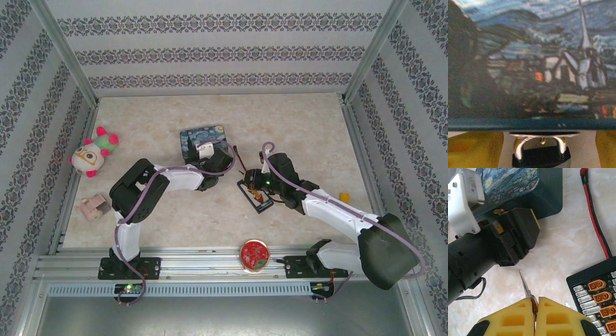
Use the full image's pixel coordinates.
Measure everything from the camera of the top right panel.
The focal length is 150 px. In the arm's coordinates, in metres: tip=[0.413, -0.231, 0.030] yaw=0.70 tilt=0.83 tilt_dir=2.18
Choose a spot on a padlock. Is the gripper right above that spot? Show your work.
Padlock: at (540, 155)
Where the gripper would land: (549, 132)
Error right in the image ≈ -0.006 m
Error up in the image ≈ -0.012 m
Image right, in the arm's axes = (cos(yaw), sin(yaw)) = (cos(0.70), sin(0.70)) = (0.765, 0.644)
Image up, in the arm's axes = (-sin(yaw), cos(yaw)) = (-0.644, 0.765)
Move = error right · image right + error up · image up = -0.006 · (0.765, 0.644) + (-0.012) · (-0.644, 0.765) = (0.003, -0.013) m
New position = tip + move = (0.413, -0.231) + (0.003, -0.013) = (0.416, -0.244) m
Distance to move = √(0.003² + (-0.013)²) = 0.013 m
Lined up (within 0.02 m)? 0.013 < 0.02, so yes
